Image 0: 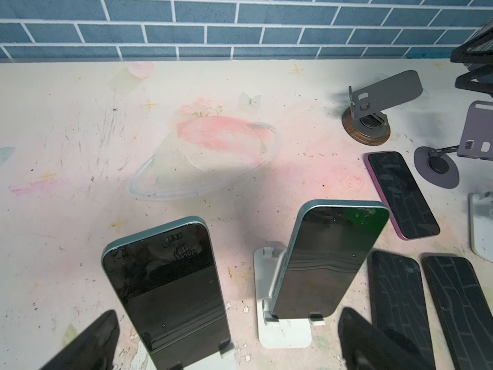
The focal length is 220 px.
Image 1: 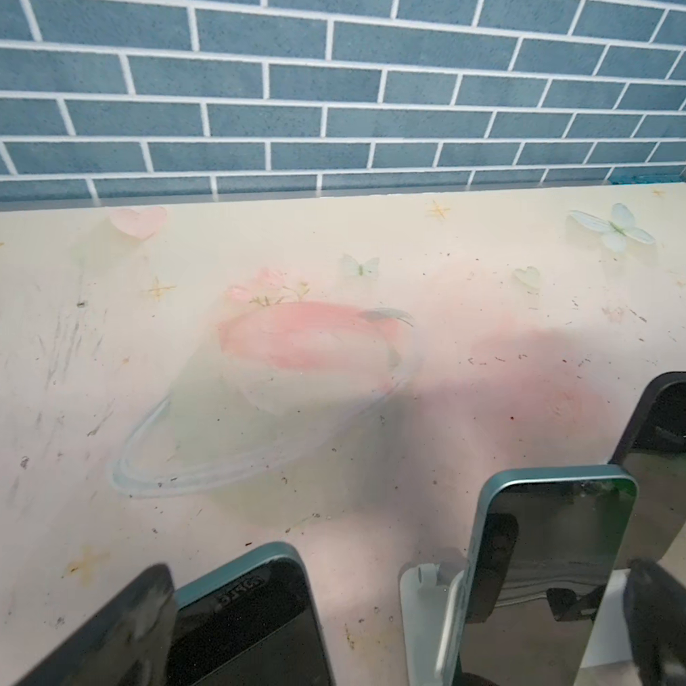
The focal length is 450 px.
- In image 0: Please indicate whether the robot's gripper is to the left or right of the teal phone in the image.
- Right.
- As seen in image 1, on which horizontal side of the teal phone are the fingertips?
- Left.
